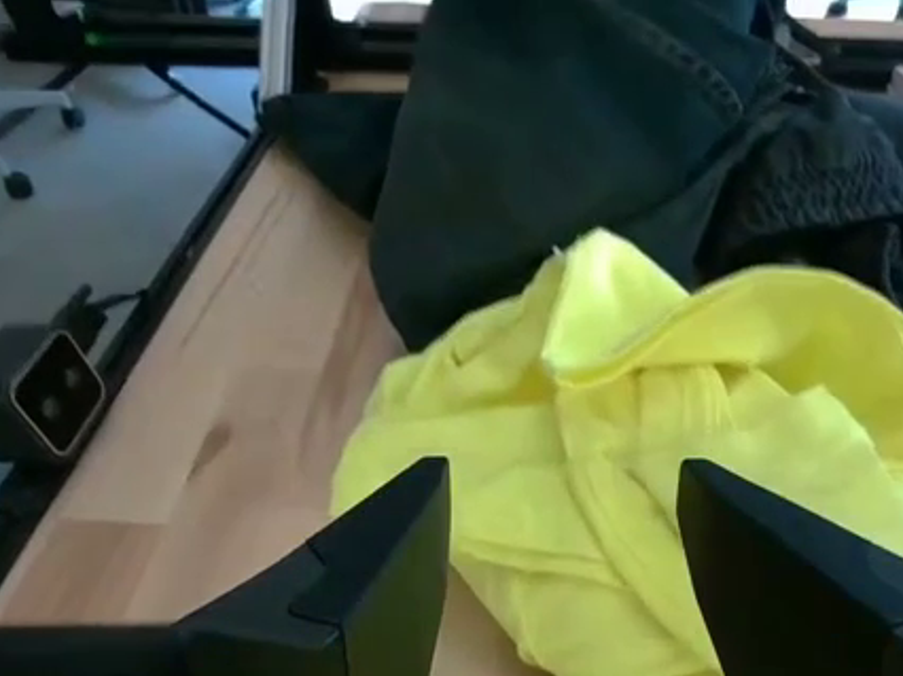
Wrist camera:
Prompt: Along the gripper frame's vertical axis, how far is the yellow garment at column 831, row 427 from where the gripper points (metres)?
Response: Down: 0.033m.

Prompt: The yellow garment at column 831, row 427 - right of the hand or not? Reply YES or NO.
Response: YES

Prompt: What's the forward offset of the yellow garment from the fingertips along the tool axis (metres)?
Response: 0.096m.

